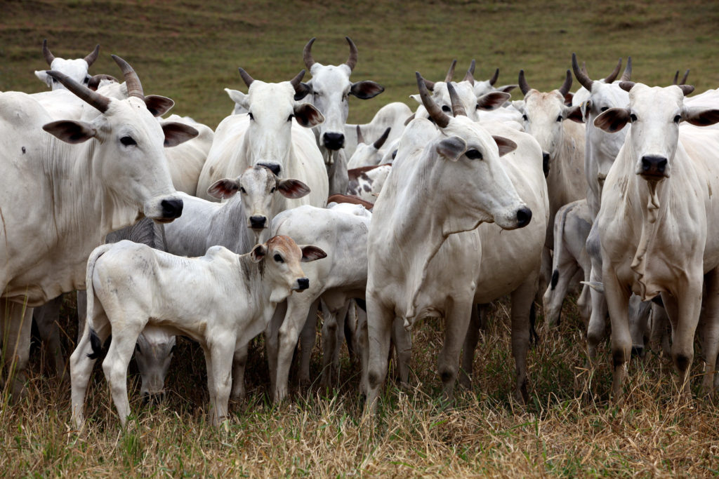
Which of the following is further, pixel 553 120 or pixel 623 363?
pixel 553 120

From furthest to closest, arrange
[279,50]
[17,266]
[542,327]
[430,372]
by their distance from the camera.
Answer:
[279,50]
[542,327]
[430,372]
[17,266]

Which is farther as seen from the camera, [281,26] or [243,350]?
[281,26]

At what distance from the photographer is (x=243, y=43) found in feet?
230

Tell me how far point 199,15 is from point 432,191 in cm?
6808

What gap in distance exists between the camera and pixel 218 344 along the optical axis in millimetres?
10477

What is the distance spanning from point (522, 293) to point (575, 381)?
1.57 m

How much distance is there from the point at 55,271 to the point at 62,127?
1112 mm

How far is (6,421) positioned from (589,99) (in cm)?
639

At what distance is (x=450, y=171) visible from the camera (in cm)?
970

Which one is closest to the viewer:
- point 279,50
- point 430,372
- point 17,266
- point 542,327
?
point 17,266

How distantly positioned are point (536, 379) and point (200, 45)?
57.5 meters

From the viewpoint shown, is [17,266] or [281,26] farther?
[281,26]

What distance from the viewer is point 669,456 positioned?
8.73 meters

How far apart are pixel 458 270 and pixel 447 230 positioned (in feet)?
1.66

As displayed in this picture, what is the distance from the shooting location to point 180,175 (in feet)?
53.0

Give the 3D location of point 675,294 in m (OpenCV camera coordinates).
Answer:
(1.88, 0.33, 10.85)

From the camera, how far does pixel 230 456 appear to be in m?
8.74

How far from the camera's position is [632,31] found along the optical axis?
228 ft

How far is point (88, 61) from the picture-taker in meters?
19.4

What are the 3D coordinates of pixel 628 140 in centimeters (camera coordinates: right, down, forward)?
(160, -59, 1089)

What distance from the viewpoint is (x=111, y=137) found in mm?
10539

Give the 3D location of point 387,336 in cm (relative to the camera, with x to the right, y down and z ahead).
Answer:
(17, 57, 1069)
